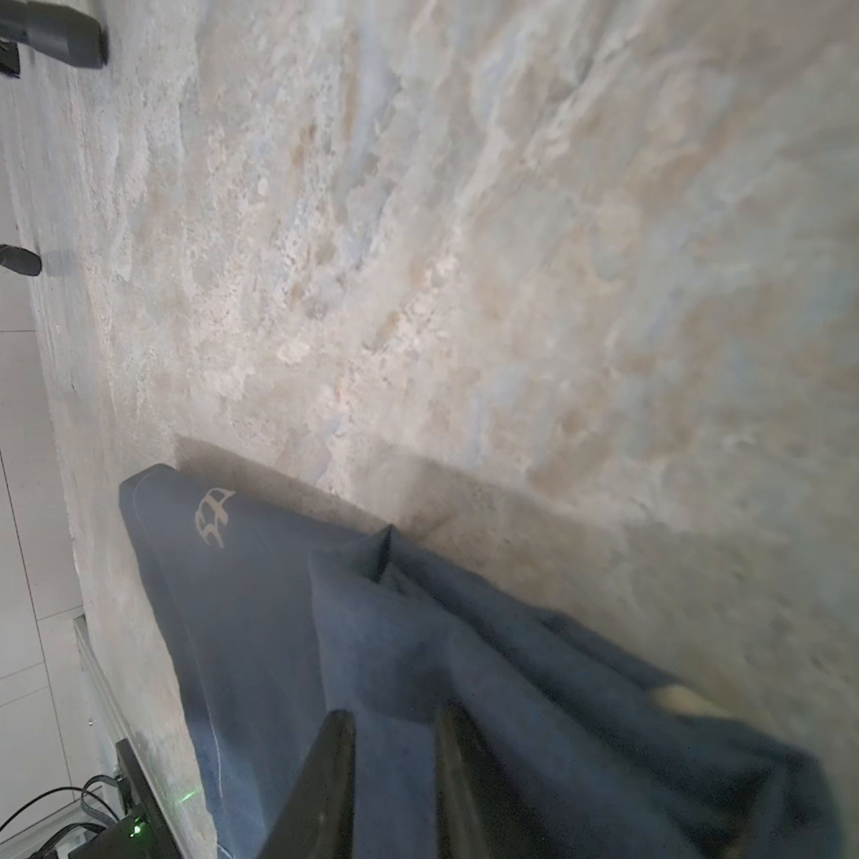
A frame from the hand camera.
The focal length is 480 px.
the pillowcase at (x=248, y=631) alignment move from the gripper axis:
5.8 cm left, then 5.1 cm down.
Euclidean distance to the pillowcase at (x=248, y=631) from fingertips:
10.4 cm.
